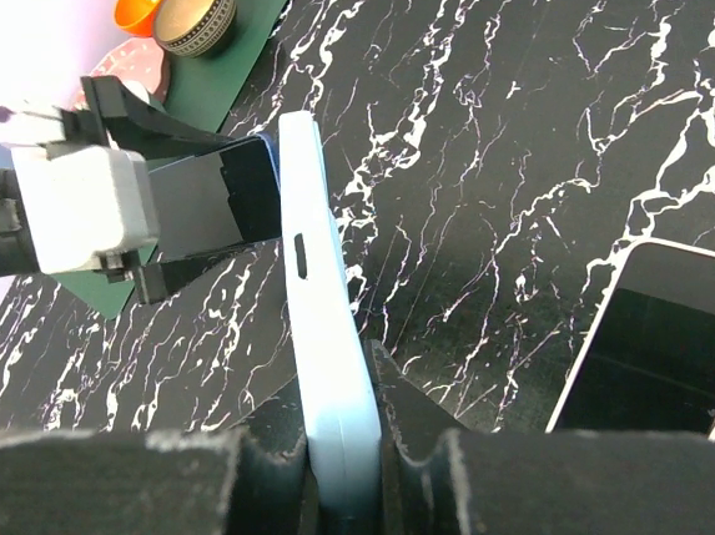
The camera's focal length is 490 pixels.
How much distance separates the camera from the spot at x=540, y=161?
36cm, roughly.

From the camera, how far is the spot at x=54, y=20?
About 68cm from the camera.

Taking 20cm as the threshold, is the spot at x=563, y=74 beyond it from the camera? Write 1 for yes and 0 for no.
1

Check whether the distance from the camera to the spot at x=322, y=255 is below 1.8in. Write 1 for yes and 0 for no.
0

